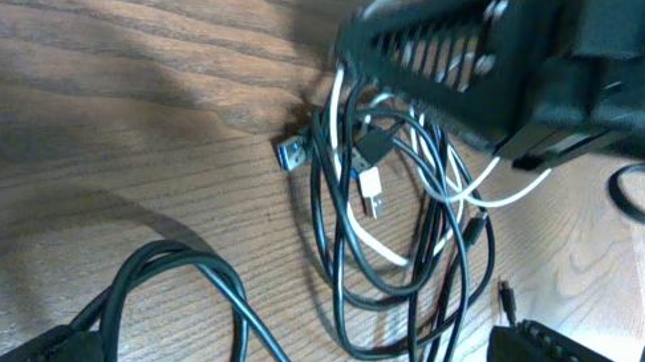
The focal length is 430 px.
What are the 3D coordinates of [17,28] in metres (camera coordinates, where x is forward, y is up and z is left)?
(0.125, 0.046, 0.092)

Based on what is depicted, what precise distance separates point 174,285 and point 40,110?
72 millimetres

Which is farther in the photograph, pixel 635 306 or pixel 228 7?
pixel 635 306

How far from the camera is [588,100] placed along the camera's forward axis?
0.123m

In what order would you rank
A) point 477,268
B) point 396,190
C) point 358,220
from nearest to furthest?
1. point 358,220
2. point 396,190
3. point 477,268

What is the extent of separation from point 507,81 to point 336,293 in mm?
111

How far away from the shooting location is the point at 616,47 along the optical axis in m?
0.120

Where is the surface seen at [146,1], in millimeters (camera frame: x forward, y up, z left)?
(158, 67, 66)

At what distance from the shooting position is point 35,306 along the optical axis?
0.117m

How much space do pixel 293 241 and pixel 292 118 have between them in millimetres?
58

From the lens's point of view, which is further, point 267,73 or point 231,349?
point 267,73

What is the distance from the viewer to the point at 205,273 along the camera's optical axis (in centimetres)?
15.2

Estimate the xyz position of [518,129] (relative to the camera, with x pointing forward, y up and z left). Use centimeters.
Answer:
(14.2, 1.6, -6.2)

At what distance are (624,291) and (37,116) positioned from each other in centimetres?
84.5

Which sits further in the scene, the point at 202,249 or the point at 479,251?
the point at 479,251

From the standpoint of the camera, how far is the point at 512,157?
0.564 feet

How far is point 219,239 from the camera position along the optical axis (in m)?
0.167

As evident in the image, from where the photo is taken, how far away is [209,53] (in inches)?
6.91

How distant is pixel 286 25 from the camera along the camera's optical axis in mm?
211

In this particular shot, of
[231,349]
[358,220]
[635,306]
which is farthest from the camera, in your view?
[635,306]

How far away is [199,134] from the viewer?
16.7 centimetres

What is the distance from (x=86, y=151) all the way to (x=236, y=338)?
0.292 feet

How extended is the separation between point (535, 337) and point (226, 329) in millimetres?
113
